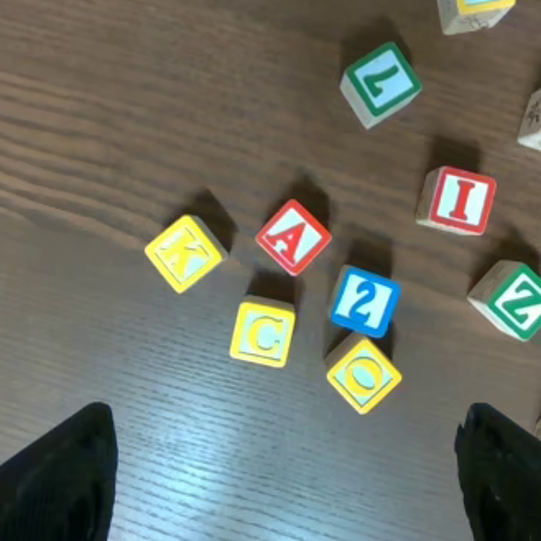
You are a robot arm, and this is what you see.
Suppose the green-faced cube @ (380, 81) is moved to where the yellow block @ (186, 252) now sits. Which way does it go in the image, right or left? left
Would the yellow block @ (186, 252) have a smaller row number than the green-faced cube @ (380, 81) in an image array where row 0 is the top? no
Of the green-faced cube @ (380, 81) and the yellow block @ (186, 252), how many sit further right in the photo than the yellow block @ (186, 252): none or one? one
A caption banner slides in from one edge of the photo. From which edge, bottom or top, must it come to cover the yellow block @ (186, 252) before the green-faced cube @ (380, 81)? bottom
